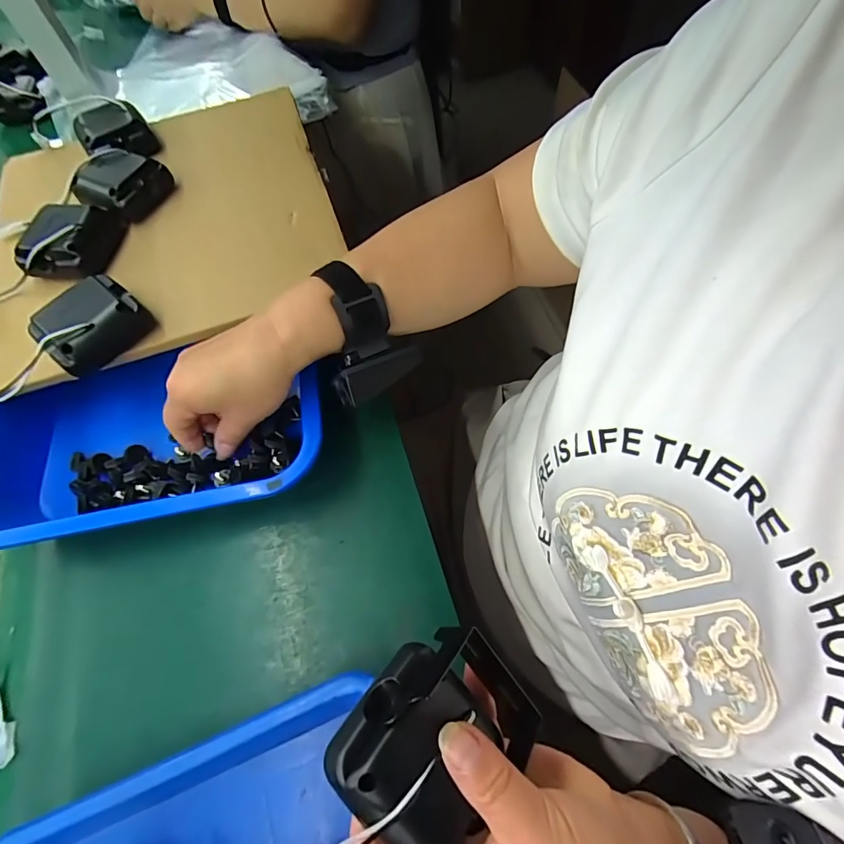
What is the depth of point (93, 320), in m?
0.32
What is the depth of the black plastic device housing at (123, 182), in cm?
40.0
